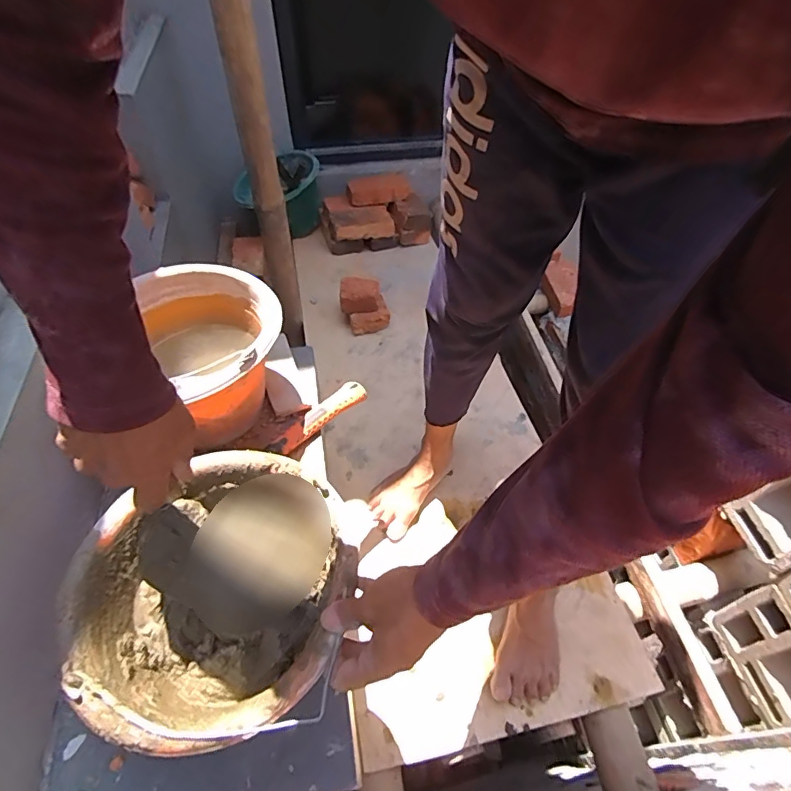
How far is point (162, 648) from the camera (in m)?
0.410
